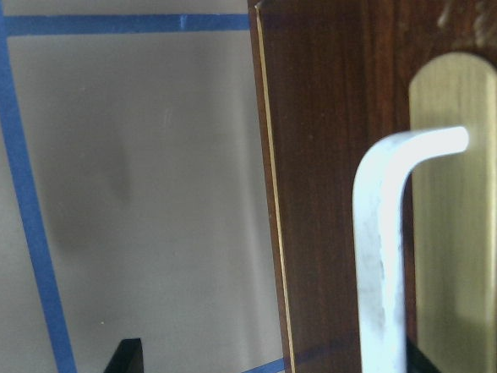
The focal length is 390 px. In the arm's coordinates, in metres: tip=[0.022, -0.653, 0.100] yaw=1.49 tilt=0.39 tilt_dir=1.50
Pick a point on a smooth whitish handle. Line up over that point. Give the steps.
Smooth whitish handle: at (385, 168)
Where the gripper would land: (190, 279)
Gap right in the picture ≈ 0.017 m
Gap up in the picture ≈ 0.073 m
Picture right, in the arm's axes = (cos(yaw), sin(yaw)) = (cos(1.49), sin(1.49)) = (0.081, 0.997)
Picture up, in the arm's axes = (-sin(yaw), cos(yaw)) = (-0.997, 0.081)
Move = gap right × picture right + gap up × picture up = 0.017 × (0.081, 0.997) + 0.073 × (-0.997, 0.081) = (-0.071, 0.023) m
Goal = tip + move = (0.022, -0.653) + (-0.071, 0.023) = (-0.049, -0.630) m
Distance to move = √((-0.071)² + 0.023²) = 0.075 m
Lined up already (within 0.02 m)? 0.075 ≥ 0.02, so no
